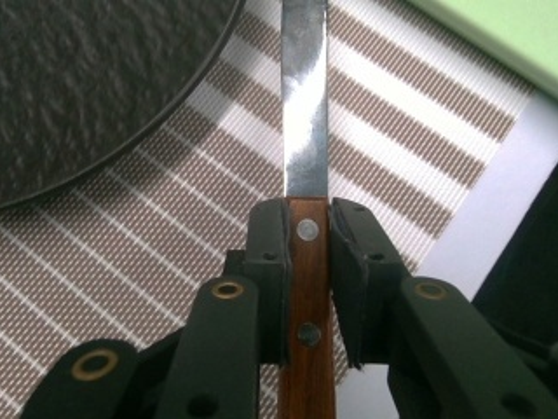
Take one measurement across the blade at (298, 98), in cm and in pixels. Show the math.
Physical size ≈ 1.2 cm
Opposite edges: (283, 98), (326, 98)
Apparent size = 326 - 283 = 43 px
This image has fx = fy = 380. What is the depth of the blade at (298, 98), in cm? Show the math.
Distance from the camera = focal length * physical size / apparent size = 380 * 1.2 / 43 = 10.6 cm
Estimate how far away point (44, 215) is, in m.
0.133
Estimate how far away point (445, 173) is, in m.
0.137
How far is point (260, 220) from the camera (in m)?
0.090
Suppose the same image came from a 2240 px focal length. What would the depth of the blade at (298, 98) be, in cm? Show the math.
Distance from the camera = focal length * physical size / apparent size = 2240 * 1.2 / 43 = 62.5 cm
